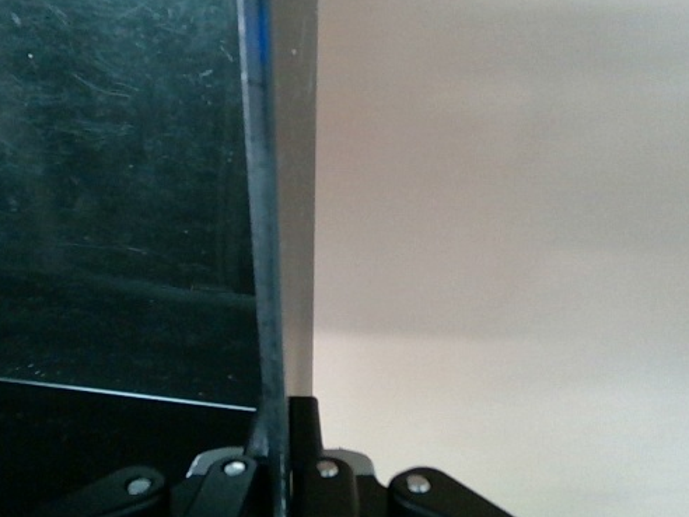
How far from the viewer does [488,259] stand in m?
0.353

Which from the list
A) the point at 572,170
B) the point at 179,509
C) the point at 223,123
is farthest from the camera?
the point at 572,170

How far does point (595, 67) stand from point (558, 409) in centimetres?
25.7

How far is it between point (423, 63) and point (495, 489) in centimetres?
36.4

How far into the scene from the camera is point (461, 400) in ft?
1.373

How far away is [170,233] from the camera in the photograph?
0.707ft

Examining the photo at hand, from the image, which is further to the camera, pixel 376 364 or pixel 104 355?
pixel 376 364

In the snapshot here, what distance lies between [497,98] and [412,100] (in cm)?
4.7

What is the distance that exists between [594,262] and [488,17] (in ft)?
0.567

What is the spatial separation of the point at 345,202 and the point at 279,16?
0.244m

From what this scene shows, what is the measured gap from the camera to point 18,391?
251mm

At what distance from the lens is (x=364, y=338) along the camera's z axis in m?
0.388

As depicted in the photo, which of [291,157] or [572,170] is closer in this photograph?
[291,157]

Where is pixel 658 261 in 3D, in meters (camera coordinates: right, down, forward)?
(0.203, 0.002, 0.353)

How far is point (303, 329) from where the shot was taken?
0.528 feet

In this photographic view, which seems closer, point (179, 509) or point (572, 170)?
point (179, 509)

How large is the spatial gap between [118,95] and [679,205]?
1.051 ft

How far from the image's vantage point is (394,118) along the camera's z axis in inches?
12.02

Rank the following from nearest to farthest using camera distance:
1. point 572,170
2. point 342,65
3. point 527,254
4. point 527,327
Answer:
point 342,65 < point 572,170 < point 527,254 < point 527,327

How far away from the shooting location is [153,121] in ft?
0.635

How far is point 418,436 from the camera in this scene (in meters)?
0.440

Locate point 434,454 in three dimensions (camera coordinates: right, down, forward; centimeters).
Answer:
(7.3, 16.0, 45.1)

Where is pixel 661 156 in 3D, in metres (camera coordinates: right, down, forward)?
(0.185, -0.060, 0.316)
